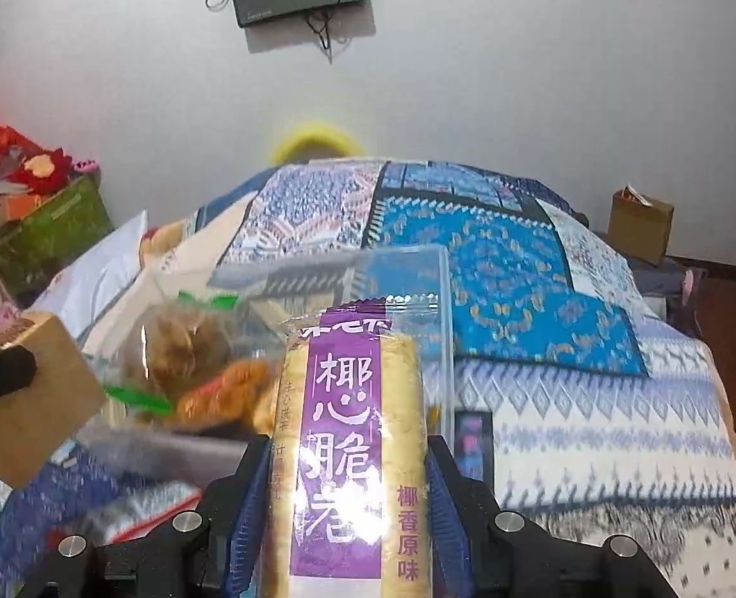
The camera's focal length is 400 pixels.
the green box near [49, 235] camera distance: 115.0 centimetres.
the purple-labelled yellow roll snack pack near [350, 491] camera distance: 8.9 centimetres.
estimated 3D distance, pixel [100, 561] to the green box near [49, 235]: 163.1 centimetres.
